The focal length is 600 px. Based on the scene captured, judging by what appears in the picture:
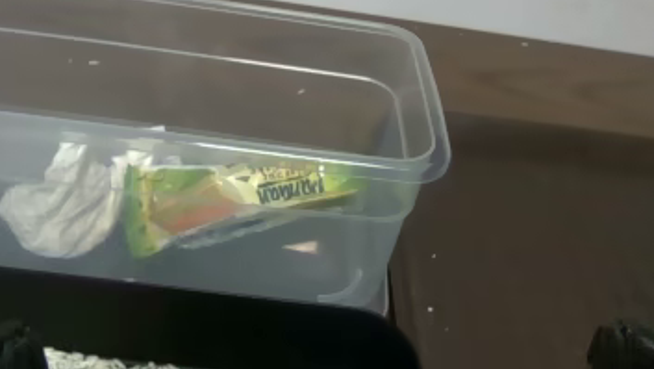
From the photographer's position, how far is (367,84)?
0.35 m

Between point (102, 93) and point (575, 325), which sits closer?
point (575, 325)

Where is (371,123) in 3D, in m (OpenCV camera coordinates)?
(0.027, -0.037, 0.365)

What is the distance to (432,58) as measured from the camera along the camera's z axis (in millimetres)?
551

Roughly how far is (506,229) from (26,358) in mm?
320

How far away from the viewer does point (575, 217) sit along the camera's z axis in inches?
15.50

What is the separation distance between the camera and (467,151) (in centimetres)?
43.6

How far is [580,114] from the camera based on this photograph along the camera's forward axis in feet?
1.67

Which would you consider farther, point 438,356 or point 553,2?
point 553,2

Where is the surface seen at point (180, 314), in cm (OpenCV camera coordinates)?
(-6.3, 5.5, 26.0)

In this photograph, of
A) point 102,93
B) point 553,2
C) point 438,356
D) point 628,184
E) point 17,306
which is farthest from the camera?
point 553,2

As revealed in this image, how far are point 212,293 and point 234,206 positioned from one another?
0.123ft

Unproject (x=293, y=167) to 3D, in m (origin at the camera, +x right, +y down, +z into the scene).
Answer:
(-0.013, -0.007, 0.234)

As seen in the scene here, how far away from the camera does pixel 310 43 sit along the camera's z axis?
33.2 cm

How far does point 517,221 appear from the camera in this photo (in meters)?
0.38

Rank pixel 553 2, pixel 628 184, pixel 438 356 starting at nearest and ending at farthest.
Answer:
pixel 438 356 → pixel 628 184 → pixel 553 2

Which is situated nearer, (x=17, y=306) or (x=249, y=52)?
(x=17, y=306)

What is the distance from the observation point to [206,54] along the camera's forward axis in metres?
0.34

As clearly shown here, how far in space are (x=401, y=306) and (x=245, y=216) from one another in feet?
0.35

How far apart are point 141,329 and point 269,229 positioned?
0.07 metres

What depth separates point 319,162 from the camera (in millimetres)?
231

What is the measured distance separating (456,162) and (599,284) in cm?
12.2

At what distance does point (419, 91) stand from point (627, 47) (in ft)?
1.45
